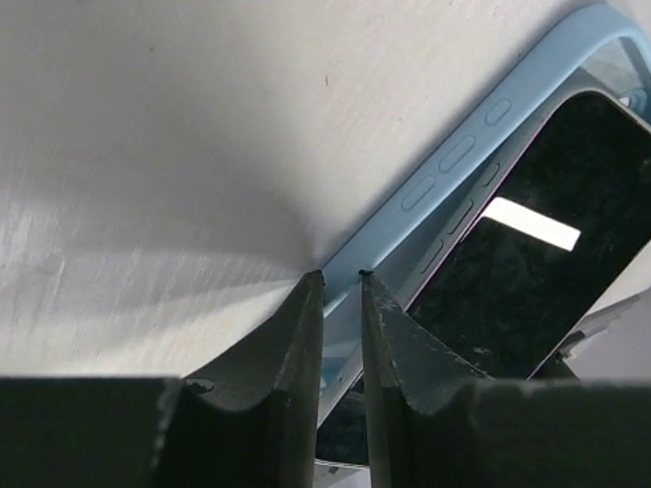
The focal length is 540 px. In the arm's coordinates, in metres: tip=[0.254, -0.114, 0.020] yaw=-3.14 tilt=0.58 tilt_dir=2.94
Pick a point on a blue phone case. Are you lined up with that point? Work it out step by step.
Blue phone case: pixel (591, 27)
Going straight down, the gripper lands at: (334, 286)
Gap right in the picture: about 0.068 m
Gap up in the picture: about 0.059 m
Picture right, in the arm's axes = (cos(yaw), sin(yaw)) = (cos(-3.14), sin(-3.14)) = (-1.000, -0.002)
Picture up, in the arm's axes = (-sin(yaw), cos(yaw)) = (0.002, -1.000)
Move = gap right * picture right + gap up * picture up = 0.068 * (-1.000, -0.002) + 0.059 * (0.002, -1.000) = (-0.068, -0.059) m
Target = tip + move = (0.254, -0.114) + (-0.068, -0.059) = (0.186, -0.173) m
Distance to move = sqrt((-0.068)^2 + (-0.059)^2) = 0.090 m
Lined up (within 0.02 m)? 0.090 >= 0.02, so no
